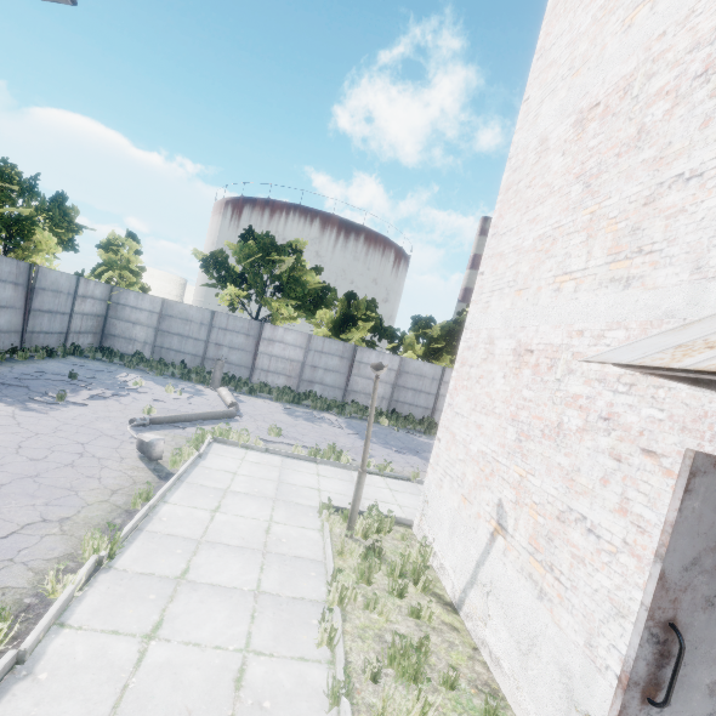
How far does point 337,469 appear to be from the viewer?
1110 cm

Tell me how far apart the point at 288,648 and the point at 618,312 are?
5183mm

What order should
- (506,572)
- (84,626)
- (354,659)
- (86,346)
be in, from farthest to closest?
(86,346)
(506,572)
(354,659)
(84,626)

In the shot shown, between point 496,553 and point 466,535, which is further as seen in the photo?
point 466,535

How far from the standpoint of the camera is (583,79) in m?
6.09

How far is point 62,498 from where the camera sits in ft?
20.0

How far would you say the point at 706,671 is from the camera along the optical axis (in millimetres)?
2036

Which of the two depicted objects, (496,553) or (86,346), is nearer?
(496,553)

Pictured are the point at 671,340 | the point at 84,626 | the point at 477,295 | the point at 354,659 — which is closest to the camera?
the point at 671,340

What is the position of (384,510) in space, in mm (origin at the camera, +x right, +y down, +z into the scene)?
(589, 3492, 8801)

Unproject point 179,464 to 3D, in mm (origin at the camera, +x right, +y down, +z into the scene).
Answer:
(-3908, 2328, 8288)

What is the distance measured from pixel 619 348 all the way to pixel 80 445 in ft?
32.3

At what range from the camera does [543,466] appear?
478cm

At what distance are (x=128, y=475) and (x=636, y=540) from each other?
8.08 m

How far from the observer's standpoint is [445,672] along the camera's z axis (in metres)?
4.54

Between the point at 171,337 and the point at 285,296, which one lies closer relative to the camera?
the point at 171,337

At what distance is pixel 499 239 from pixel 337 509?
6325mm

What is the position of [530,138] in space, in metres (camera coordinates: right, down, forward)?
(3.16, -4.00, 7.32)

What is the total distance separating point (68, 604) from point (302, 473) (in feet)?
20.2

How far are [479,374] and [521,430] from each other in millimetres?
1750

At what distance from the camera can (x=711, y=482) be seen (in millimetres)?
1978

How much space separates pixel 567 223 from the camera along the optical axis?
555 centimetres

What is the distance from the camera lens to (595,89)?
571 centimetres
